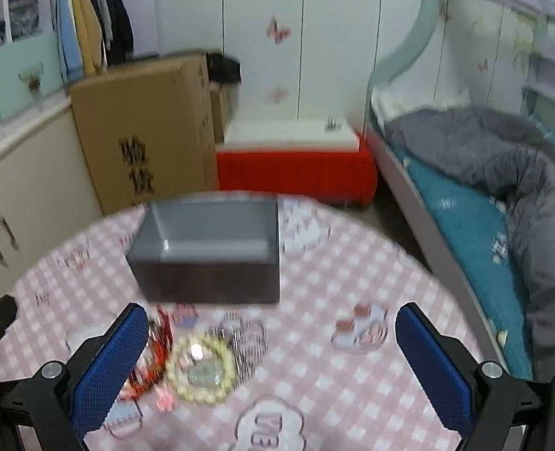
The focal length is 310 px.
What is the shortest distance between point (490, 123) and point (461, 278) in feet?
3.039

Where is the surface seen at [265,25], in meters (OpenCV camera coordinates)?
(-0.056, -0.988, 1.288)

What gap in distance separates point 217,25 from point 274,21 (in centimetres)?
28.5

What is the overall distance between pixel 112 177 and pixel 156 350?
0.957 metres

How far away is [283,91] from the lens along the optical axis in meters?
1.516

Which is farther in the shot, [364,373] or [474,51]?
[474,51]

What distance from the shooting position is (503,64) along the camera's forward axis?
130.2cm

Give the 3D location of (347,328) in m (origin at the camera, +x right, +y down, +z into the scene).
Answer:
(0.067, 0.098, 0.277)

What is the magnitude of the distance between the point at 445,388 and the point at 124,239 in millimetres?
399

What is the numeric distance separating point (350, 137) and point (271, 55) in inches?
22.95

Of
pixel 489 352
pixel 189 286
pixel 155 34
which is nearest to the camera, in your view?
pixel 189 286

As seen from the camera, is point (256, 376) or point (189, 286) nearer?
point (256, 376)

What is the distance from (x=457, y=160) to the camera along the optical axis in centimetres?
101.8

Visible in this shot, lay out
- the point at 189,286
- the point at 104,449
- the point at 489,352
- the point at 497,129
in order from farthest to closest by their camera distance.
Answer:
the point at 497,129 → the point at 489,352 → the point at 189,286 → the point at 104,449

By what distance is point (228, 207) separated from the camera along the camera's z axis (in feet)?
1.092

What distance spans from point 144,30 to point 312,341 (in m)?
1.563

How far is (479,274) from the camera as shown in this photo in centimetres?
68.5

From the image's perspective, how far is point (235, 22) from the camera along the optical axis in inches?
50.13

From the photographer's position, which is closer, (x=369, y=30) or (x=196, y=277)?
(x=196, y=277)

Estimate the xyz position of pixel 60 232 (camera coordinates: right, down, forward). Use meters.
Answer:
(-0.730, 0.028, 0.853)

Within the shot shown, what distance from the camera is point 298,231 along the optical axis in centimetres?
38.3

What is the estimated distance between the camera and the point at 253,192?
4.839ft

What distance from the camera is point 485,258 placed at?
0.724m
